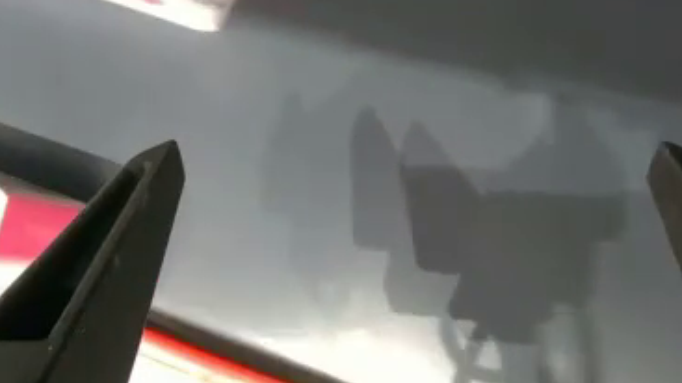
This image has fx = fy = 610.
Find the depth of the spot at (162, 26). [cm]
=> 27.5
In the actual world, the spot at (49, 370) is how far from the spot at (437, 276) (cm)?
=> 18.0
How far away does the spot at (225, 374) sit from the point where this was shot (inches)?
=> 9.8
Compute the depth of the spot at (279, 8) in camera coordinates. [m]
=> 0.264
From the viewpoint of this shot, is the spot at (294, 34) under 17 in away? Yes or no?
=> yes
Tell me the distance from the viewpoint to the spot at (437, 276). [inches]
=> 9.3
